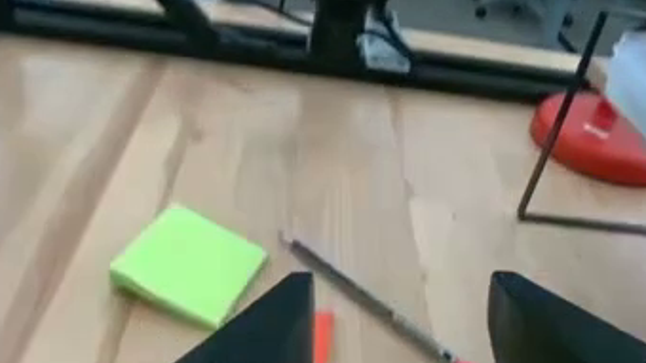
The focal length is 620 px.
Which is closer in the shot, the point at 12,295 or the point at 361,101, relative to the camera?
the point at 12,295

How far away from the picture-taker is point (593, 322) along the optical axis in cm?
8.2

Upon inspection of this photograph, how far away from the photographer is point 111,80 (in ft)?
1.97

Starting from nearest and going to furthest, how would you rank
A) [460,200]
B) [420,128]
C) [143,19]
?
[460,200] → [420,128] → [143,19]

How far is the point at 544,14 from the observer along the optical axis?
10.853 ft

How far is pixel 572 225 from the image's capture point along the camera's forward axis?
0.51 metres

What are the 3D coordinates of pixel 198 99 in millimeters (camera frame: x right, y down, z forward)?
(-119, -78, 594)

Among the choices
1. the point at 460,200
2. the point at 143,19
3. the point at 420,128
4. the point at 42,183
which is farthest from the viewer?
the point at 143,19

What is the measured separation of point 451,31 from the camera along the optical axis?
3.15 m

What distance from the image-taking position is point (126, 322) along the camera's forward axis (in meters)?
0.36

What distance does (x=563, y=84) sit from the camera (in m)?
0.71

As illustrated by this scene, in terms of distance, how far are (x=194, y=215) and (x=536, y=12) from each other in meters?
3.49

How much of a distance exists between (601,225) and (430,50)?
0.34 m

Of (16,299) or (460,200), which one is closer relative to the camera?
(16,299)

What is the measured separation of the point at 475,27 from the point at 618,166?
2.85 meters

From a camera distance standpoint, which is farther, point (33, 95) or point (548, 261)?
point (33, 95)

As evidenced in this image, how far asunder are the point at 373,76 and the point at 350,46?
4.2 centimetres

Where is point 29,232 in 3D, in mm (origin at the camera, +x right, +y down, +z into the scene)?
(-195, 34, 413)

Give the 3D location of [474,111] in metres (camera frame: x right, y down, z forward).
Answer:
(0.163, -0.076, 0.659)

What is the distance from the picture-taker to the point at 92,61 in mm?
629

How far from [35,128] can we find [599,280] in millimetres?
466

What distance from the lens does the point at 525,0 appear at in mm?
3563

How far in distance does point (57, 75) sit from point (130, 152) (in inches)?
6.10
